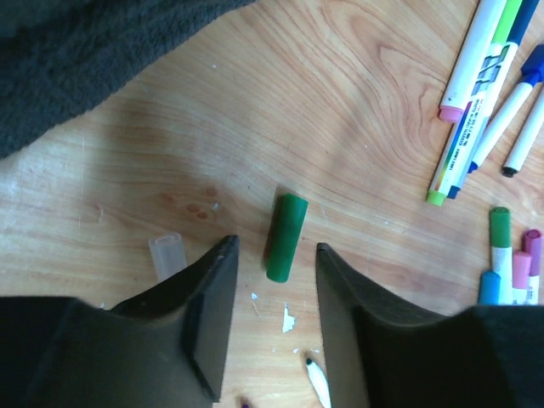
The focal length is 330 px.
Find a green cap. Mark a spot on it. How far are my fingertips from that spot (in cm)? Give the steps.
Where the fingertips would meet: pixel (275, 248), depth ≈ 14.9 cm
Green cap: pixel (291, 206), depth ≈ 15.3 cm
Ahead = object depth − fingertip depth = 15.3 − 14.9 = 0.4 cm
Right of the fingertips ≈ 0.7 cm
Down from the fingertips ≈ -1.9 cm
Distance = √(ahead² + right² + down²) = √(0.4² + 0.7² + (-1.9)²) = 2.1 cm
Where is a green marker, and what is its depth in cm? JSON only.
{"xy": [499, 216], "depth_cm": 24.0}
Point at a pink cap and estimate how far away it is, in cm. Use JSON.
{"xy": [522, 258], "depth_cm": 27.1}
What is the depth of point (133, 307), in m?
0.07
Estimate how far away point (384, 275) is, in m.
0.21
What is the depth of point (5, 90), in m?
0.05
